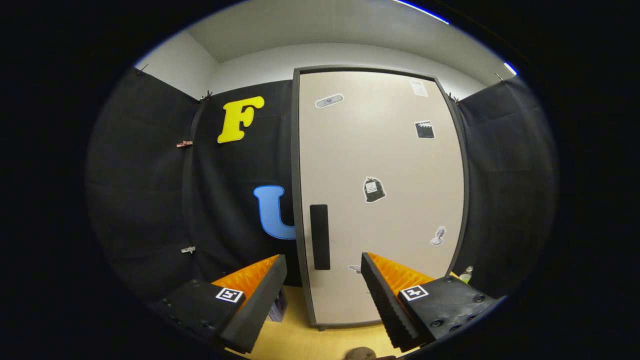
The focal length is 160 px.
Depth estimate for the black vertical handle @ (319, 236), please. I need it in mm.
About 299 mm.

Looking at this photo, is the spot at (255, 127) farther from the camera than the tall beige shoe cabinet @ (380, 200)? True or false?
True.

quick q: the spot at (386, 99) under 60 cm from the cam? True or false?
True.

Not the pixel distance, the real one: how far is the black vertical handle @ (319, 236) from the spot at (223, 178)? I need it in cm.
About 72.6 cm.

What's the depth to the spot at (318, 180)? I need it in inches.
About 11.7 in.

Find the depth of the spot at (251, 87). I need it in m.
About 0.786 m.

